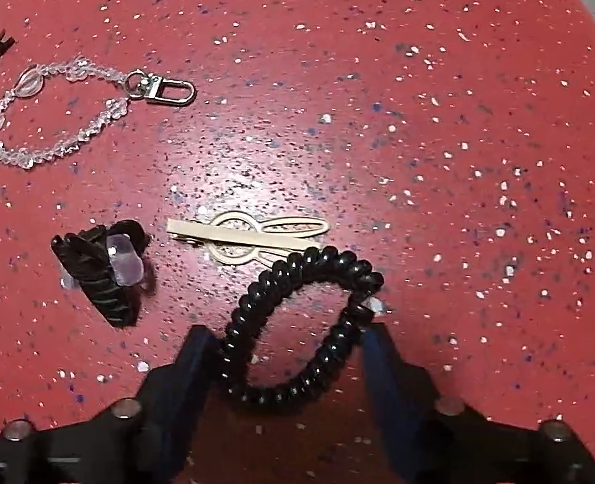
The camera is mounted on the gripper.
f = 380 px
### Tell me the distance from the viewpoint to pixel (202, 387). Use inches.
4.0

### Tell me the distance between the camera and pixel (91, 88). Use inches.
5.8

### Tell me the distance from the viewpoint to pixel (152, 439). Use inches.
2.8

